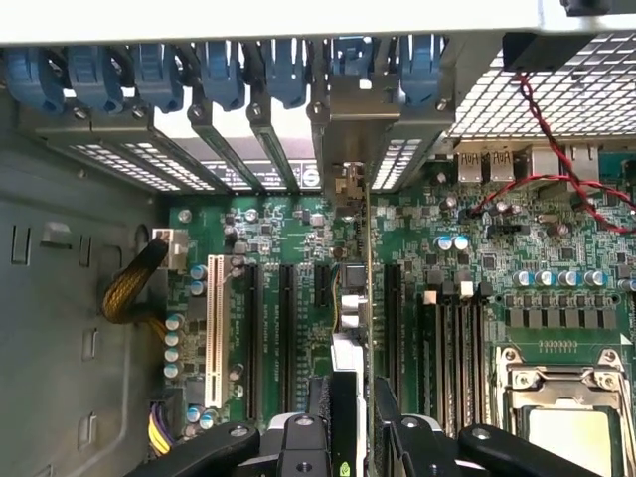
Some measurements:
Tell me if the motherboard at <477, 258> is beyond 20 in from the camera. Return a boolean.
False
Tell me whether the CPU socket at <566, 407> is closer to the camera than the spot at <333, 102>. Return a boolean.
False
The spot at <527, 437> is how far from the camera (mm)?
About 216 mm from the camera.
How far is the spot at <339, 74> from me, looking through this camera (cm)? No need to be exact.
About 12 cm.
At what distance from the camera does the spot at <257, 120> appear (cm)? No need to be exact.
That's 13 cm.
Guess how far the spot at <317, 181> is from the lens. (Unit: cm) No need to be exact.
It's 23 cm away.
